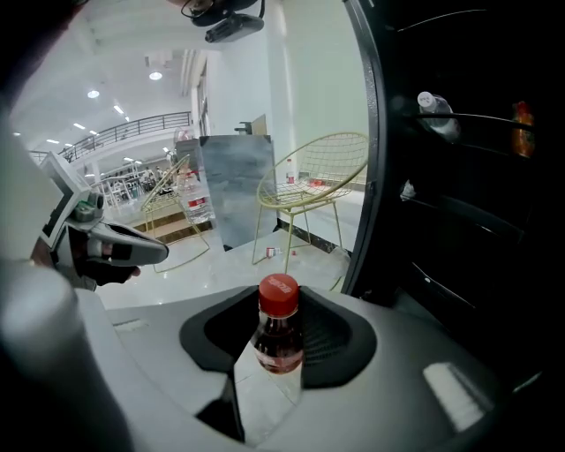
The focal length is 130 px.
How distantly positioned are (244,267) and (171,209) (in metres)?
1.258

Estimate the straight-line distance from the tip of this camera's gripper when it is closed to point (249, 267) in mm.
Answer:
748

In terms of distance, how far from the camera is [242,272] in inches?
29.75

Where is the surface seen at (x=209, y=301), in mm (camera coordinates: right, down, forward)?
(-44, 49, 70)

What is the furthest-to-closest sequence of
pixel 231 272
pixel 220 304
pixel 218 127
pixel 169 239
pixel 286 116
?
pixel 218 127 → pixel 169 239 → pixel 286 116 → pixel 231 272 → pixel 220 304

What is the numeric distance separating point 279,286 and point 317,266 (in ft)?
2.380

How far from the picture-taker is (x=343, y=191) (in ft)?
2.686

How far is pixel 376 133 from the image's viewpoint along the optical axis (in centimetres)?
15.5

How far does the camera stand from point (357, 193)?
753 mm

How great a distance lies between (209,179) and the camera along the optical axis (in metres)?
0.739

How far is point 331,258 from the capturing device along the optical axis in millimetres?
677

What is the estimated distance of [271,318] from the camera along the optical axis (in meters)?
0.097

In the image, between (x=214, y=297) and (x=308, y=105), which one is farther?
(x=308, y=105)

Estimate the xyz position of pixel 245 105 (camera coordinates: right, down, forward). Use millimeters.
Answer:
(-329, -1110, 1002)

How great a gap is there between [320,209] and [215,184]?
2.190 feet

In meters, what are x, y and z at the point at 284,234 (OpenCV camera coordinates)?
(0.034, 0.100, 1.131)

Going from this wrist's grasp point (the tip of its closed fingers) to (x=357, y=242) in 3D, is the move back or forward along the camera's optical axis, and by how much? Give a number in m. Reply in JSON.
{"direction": "forward", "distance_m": 0.134}

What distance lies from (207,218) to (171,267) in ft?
2.033

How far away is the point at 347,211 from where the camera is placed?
656 millimetres

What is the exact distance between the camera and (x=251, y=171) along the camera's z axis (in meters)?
0.879

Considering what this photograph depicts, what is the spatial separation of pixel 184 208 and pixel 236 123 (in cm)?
104.4

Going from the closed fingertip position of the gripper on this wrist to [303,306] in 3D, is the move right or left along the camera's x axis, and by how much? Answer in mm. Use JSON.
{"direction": "right", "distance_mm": 25}

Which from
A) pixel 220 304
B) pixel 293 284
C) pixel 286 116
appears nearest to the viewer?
pixel 220 304

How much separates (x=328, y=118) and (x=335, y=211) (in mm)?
653

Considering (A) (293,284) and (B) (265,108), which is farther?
(B) (265,108)

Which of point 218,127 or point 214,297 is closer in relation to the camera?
point 214,297

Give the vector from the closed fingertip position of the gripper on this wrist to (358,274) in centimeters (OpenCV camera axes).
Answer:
(17.2, 5.7, 14.1)
